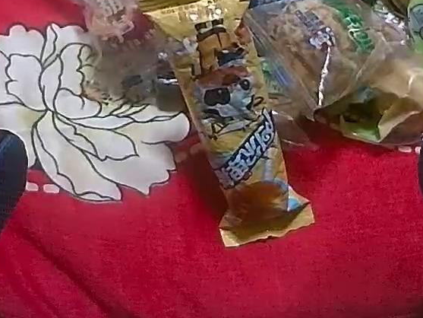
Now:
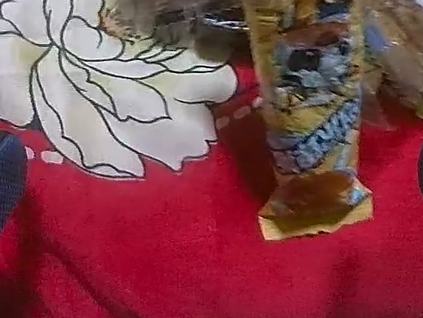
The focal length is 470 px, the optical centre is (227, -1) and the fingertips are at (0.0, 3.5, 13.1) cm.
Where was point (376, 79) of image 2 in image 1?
[295, 108]
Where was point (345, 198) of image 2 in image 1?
[280, 205]
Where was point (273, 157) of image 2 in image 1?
[216, 176]
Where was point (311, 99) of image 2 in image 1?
[230, 125]
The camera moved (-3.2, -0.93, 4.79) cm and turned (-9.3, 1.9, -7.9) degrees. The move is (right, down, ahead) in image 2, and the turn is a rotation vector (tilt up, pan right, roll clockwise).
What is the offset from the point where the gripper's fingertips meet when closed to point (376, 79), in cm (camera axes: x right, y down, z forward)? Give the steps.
Match in image 1: (295, 108)
Lens distortion: small
With the camera's turn undone = (295, 108) rotated by (9.3, -1.9, 7.9) degrees = (268, 37)
Shift in x = 268 − 376 = -108 px
Pixels from centre = 268 − 227 = 41 px
Depth = (focal length × move right − pixels from centre × move ahead) ÷ shift = (470 × (-3.2) − 41 × 4.79) ÷ (-108) = (-1504 − 196.39) ÷ (-108) = -1700.39 ÷ (-108) = 15.7 cm
Right of the camera ≈ 5.2 cm
Down from the camera ≈ 2.8 cm
From the fingertips = (right, down, depth) − fingertips = (5.2, 2.8, 15.7) − (0.0, 3.5, 13.1) = (5.2, -0.7, 2.6) cm
Between the fingers? no
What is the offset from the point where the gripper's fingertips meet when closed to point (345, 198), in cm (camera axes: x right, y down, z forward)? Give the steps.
Match in image 1: (280, 205)
Lens distortion: too large to triangulate
Depth ≈ 13.8 cm
Right of the camera ≈ 3.8 cm
Down from the camera ≈ 6.4 cm
From the fingertips = (right, down, depth) − fingertips = (3.8, 6.4, 13.8) − (0.0, 3.5, 13.1) = (3.8, 2.9, 0.7) cm
Between the fingers? no
